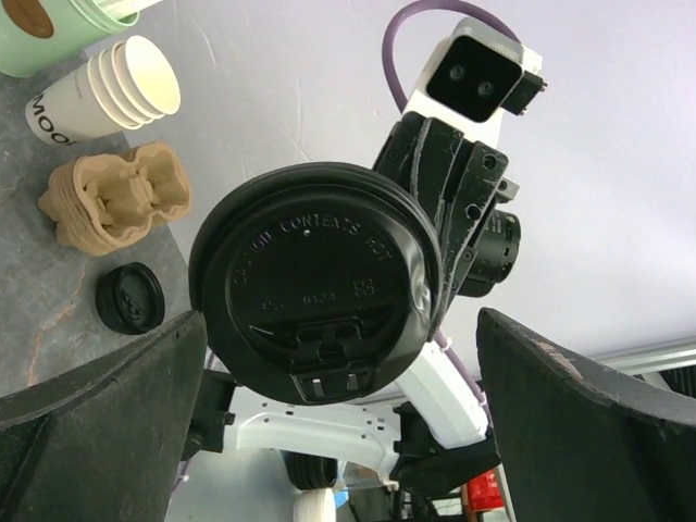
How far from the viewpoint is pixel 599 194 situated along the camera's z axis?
0.679 m

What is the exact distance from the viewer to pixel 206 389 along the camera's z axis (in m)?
0.519

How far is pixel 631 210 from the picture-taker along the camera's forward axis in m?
0.681

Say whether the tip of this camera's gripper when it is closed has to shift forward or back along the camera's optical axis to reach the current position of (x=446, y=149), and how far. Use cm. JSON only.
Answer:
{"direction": "forward", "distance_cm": 9.6}

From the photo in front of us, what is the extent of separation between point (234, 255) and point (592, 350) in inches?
30.71

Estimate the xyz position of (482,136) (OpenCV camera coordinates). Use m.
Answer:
(0.078, -0.072, 0.274)

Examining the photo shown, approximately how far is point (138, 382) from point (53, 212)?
0.516 m

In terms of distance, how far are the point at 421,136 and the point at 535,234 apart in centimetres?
53.0

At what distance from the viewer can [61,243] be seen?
1.772ft

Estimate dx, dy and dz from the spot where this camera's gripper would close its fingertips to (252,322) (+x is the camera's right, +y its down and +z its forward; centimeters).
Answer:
(-2.9, 0.2, 1.1)

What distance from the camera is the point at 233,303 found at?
0.517 ft

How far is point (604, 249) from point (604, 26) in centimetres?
30.9

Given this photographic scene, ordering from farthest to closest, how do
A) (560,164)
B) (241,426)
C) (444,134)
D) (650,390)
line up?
(560,164), (241,426), (444,134), (650,390)

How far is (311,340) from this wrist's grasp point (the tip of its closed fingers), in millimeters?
19

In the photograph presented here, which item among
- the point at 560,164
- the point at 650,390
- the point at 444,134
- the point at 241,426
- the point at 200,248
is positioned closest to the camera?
the point at 650,390

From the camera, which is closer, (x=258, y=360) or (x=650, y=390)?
(x=650, y=390)

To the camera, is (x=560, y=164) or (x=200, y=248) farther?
(x=560, y=164)

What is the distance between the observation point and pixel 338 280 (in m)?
0.154

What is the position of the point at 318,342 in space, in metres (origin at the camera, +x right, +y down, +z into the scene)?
(-0.010, 0.028, 0.163)

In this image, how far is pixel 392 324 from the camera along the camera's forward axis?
0.160 metres

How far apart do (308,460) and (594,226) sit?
0.629 m

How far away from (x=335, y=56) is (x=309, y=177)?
58.1 cm

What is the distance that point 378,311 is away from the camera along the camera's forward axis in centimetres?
15.9

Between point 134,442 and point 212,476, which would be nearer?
point 134,442

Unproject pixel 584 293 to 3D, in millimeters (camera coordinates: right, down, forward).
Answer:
(373, 51, 740)

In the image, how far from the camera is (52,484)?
0.231 ft

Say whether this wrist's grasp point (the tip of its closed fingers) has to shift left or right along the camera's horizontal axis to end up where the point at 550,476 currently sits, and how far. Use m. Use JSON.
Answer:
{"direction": "right", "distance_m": 0.044}
